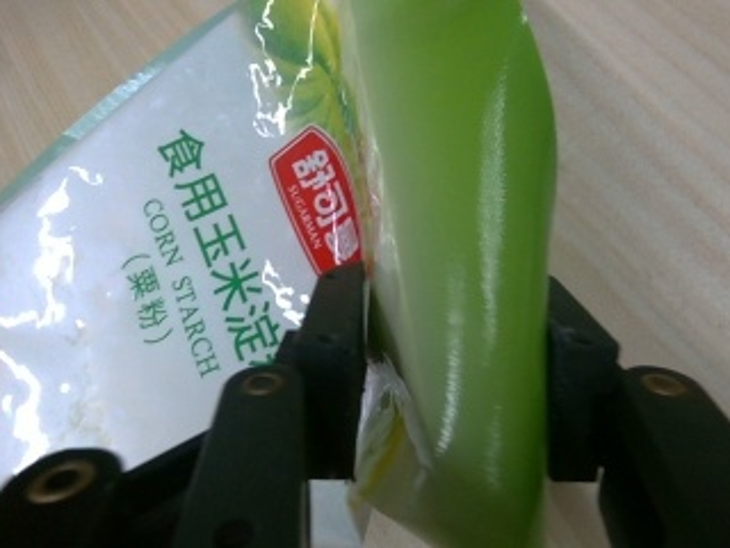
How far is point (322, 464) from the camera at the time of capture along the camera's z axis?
0.252ft

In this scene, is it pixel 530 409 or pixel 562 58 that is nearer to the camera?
pixel 530 409

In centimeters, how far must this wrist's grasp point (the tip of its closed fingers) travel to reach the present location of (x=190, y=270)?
6.2

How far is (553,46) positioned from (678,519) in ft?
0.41

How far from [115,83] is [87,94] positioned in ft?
0.04

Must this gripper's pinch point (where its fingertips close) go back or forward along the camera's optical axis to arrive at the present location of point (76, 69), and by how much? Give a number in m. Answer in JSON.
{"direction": "forward", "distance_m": 0.089}

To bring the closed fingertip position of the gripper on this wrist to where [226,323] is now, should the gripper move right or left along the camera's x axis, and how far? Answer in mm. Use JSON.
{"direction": "left", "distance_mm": 47}

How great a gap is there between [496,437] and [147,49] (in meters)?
0.19

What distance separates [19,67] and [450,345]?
23.0cm

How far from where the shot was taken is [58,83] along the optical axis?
204mm

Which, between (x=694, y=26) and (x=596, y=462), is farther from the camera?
(x=694, y=26)

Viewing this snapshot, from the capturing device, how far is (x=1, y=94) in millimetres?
215

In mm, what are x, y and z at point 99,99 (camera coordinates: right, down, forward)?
(-102, -67, 194)

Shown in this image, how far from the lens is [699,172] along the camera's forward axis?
11.7 centimetres

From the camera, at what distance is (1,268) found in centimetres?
13.5

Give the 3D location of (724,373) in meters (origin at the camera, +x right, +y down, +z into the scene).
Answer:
(0.082, 0.023, 0.109)

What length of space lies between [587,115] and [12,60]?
0.23 m

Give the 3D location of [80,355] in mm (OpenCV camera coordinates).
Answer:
(-72, 21, 129)

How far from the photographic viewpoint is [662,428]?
0.06 metres

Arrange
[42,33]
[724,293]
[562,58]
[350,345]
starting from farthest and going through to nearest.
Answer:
[42,33], [562,58], [724,293], [350,345]

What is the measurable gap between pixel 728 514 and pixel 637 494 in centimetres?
1.1

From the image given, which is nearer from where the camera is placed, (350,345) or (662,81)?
(350,345)

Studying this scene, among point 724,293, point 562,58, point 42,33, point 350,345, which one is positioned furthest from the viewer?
point 42,33

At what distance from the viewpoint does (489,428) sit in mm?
74

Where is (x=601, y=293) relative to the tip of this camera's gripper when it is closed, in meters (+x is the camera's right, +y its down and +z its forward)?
(0.045, -0.002, 0.009)

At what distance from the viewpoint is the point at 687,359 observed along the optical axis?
0.11 meters

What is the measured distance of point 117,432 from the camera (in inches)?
4.35
